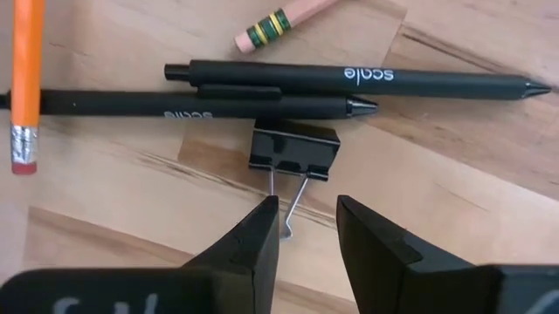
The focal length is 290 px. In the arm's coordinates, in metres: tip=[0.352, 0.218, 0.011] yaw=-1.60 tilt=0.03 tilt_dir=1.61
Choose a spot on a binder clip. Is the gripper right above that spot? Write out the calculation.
Binder clip: at (293, 146)
Going straight down, the gripper lands at: (310, 186)
Offset right in the picture: about -0.008 m
Offset up in the picture: about 0.022 m
Picture right, in the arm's axes = (cos(yaw), sin(yaw)) = (cos(-1.60), sin(-1.60)) = (-0.029, -1.000)
Picture up, in the arm's axes = (-sin(yaw), cos(yaw)) = (1.000, -0.029)
Move = offset right * picture right + offset up * picture up = -0.008 * (-0.029, -1.000) + 0.022 * (1.000, -0.029) = (0.022, 0.007) m
Target = tip + move = (0.352, 0.218) + (0.022, 0.007) = (0.374, 0.225) m
Length of the move = sqrt(0.022^2 + 0.007^2) = 0.023 m
Lined up (within 0.02 m)? 0.023 >= 0.02, so no
